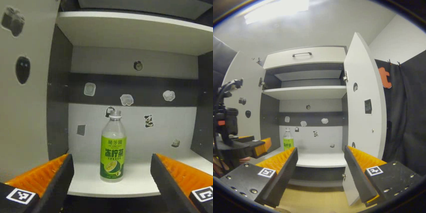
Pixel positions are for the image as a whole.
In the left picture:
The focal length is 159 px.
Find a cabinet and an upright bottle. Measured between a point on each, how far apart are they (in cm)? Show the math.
Cabinet: pixel (141, 31), depth ≈ 37.5 cm
Upright bottle: pixel (112, 152), depth ≈ 33.6 cm
Offset in the image plane ≈ 33.6 cm
Depth offset = 37.5 − 33.6 = 3.9 cm
Total distance = √(offset in the image plane² + depth offset²) = √(33.6² + 3.9²) = 33.8 cm
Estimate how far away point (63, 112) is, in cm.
45.5
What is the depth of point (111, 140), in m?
0.338
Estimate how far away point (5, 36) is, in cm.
14.5
